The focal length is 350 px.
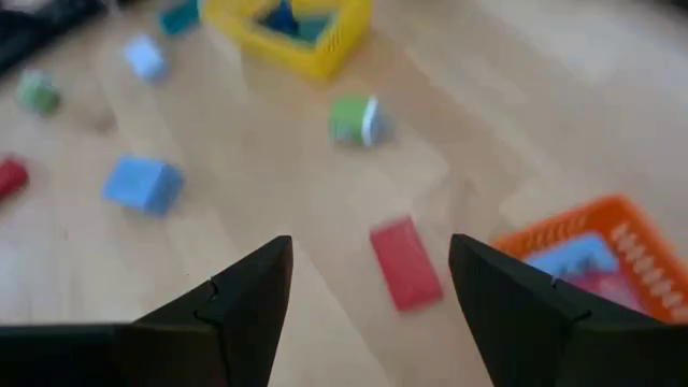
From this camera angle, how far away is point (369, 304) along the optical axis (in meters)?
0.259

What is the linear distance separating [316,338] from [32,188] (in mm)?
359

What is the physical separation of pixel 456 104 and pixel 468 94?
0.051 feet

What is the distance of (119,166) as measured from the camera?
0.329 metres

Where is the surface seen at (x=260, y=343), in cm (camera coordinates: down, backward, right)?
(3.4, -7.7, -1.8)

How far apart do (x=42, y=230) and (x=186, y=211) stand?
162mm

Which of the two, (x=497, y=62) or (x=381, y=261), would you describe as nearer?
(x=381, y=261)

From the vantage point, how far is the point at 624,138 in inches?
10.62

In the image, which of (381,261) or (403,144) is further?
(403,144)

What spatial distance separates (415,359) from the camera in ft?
0.780

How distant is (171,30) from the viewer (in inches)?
16.89

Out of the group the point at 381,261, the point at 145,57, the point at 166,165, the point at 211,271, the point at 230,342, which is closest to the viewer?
the point at 230,342

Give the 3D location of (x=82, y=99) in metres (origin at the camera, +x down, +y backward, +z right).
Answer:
(-0.113, -0.420, -0.317)

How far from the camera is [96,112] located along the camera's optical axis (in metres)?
0.406

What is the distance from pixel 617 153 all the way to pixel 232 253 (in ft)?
1.044

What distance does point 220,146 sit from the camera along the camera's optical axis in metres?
0.347

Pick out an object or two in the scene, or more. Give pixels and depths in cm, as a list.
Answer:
- red block [406, 263]: 25.0 cm

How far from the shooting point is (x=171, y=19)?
0.430 metres
